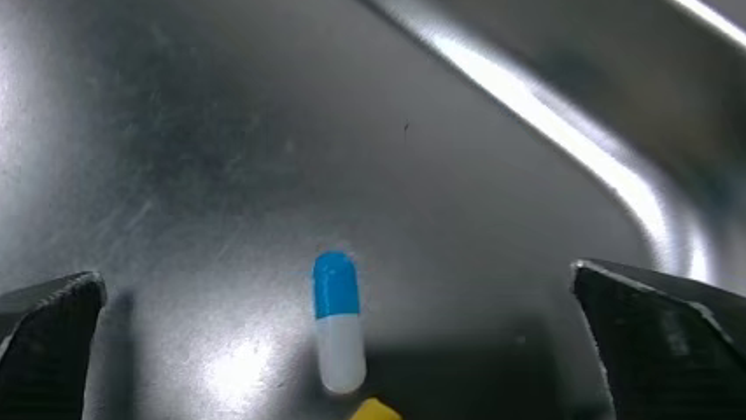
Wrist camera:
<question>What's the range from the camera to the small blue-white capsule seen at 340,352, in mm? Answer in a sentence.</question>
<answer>Measured from the camera, the small blue-white capsule seen at 340,352 is 107 millimetres away.</answer>
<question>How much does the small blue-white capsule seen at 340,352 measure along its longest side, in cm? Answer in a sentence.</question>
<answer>The real-world length of the small blue-white capsule seen at 340,352 comes to approximately 2.3 centimetres.</answer>
